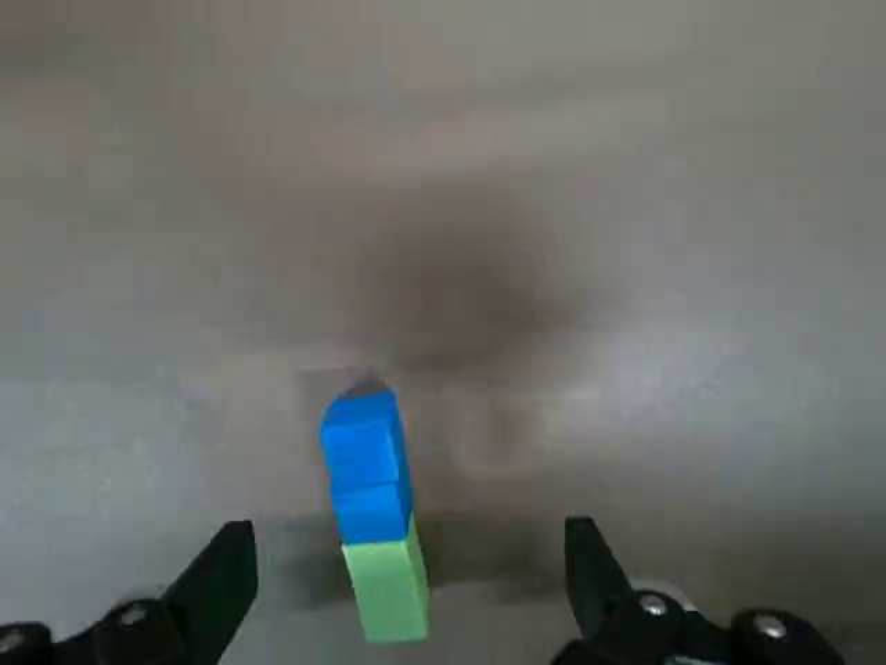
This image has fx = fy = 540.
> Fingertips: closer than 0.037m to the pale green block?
yes
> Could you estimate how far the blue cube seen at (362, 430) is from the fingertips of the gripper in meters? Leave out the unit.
0.036
